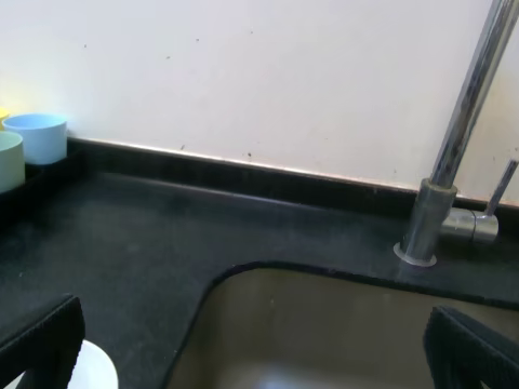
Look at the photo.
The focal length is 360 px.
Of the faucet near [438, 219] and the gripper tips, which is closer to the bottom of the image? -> the gripper tips
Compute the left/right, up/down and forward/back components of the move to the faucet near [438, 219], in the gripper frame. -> right 0.191 m, down 0.128 m and forward 0.256 m
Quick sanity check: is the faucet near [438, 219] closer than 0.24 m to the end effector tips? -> no
